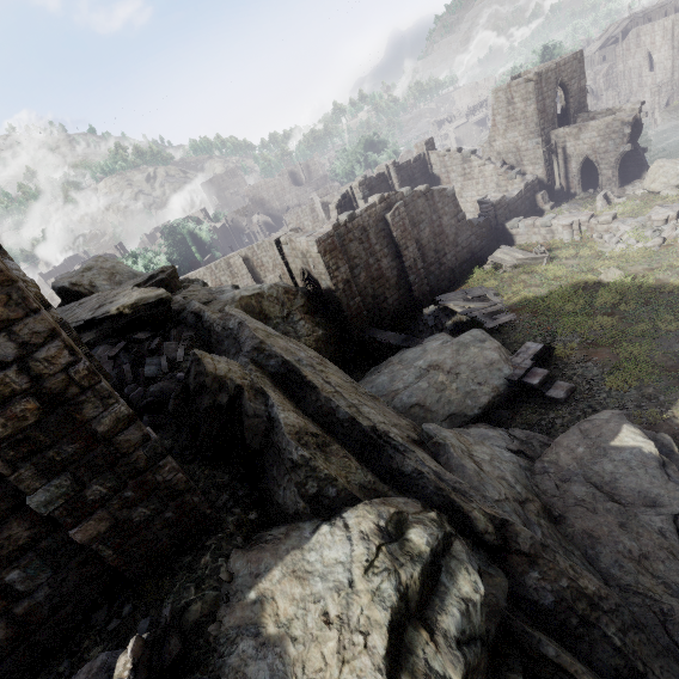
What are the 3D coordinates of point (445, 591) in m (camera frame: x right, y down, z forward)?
(1.23, 2.93, 4.44)

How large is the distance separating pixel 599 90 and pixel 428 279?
65.1 metres

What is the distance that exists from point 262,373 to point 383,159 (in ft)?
250

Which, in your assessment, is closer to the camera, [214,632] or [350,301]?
[214,632]

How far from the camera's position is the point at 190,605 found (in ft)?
15.7

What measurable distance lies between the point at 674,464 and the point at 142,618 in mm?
10847

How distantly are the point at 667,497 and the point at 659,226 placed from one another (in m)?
18.3

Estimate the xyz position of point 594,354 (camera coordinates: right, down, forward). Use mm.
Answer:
(9818, 567, 14789)

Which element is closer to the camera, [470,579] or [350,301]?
[470,579]

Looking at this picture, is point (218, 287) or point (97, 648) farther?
point (218, 287)

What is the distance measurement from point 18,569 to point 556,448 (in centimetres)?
1119

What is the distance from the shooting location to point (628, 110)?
2925 centimetres

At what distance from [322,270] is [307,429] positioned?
14719 millimetres

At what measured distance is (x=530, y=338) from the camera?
17278mm

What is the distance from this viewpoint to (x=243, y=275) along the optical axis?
135 ft

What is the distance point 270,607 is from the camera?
449 cm

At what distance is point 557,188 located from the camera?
32157mm

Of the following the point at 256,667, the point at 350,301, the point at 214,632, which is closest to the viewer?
the point at 256,667

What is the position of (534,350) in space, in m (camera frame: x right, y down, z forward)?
(7.71, 0.44, 15.15)

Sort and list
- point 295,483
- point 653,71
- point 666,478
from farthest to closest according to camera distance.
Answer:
point 653,71, point 666,478, point 295,483

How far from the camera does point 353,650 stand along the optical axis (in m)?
3.77

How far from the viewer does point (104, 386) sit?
4586 millimetres

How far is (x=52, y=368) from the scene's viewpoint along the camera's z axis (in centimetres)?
422
